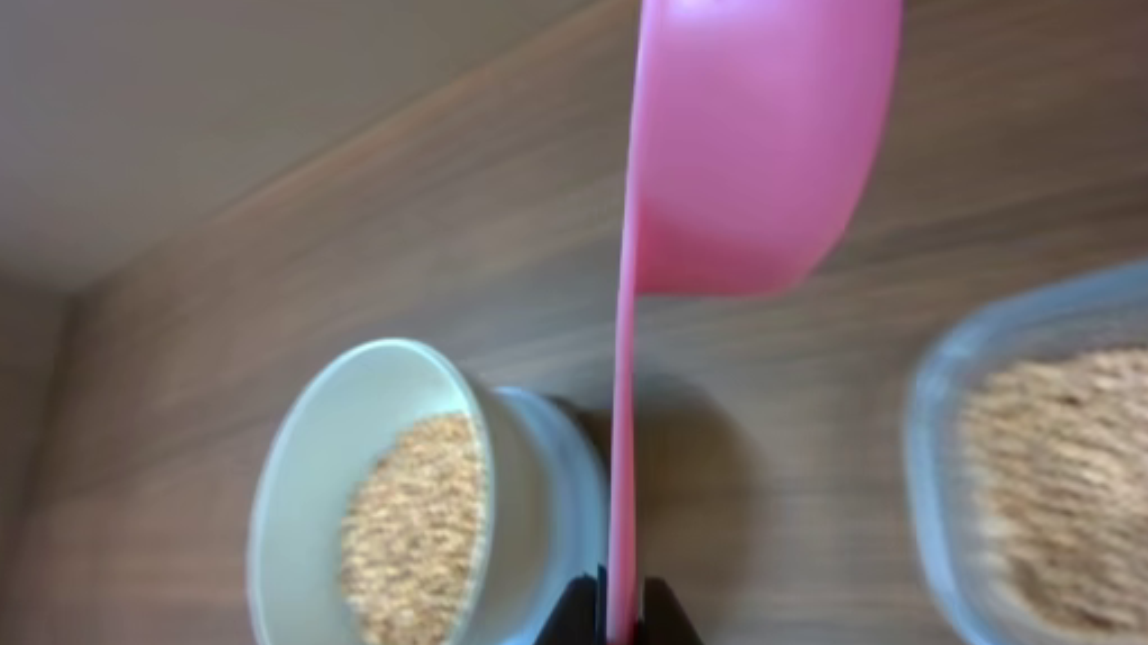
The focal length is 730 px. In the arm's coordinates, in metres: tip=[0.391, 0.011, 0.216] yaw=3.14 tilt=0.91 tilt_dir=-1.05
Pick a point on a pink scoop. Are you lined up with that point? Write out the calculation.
Pink scoop: pixel (771, 12)
Where the gripper would land if lowered vertically: (951, 600)
Error right in the image ≈ 0.030 m, ignoring height (the point only appears left of the landing spot because of the viewpoint)
Error up in the image ≈ 0.077 m
Image right, in the arm's axes = (cos(yaw), sin(yaw)) = (cos(3.14), sin(3.14)) = (-1.000, 0.002)
Image up, in the arm's axes = (-sin(yaw), cos(yaw)) = (-0.002, -1.000)
Move = error right × image right + error up × image up = 0.030 × (-1.000, 0.002) + 0.077 × (-0.002, -1.000) = (-0.030, -0.077) m
Goal = tip + move = (0.391, 0.011) + (-0.030, -0.077) = (0.361, -0.066) m
Length of the move = √((-0.030)² + (-0.077)²) = 0.083 m
Lined up (within 0.02 m)? 0.083 ≥ 0.02, so no
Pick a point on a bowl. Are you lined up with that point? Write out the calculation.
Bowl: pixel (392, 383)
Where the gripper would land if lowered vertically: (951, 600)
Error right in the image ≈ -0.243 m
Error up in the image ≈ 0.104 m
Image right, in the arm's axes = (cos(yaw), sin(yaw)) = (cos(3.14), sin(3.14)) = (-1.000, 0.002)
Image up, in the arm's axes = (-sin(yaw), cos(yaw)) = (-0.002, -1.000)
Move = error right × image right + error up × image up = -0.243 × (-1.000, 0.002) + 0.104 × (-0.002, -1.000) = (0.243, -0.104) m
Goal = tip + move = (0.391, 0.011) + (0.243, -0.104) = (0.634, -0.093) m
Length of the move = √(0.243² + (-0.104)²) = 0.264 m
Lined up (within 0.02 m)? 0.264 ≥ 0.02, so no
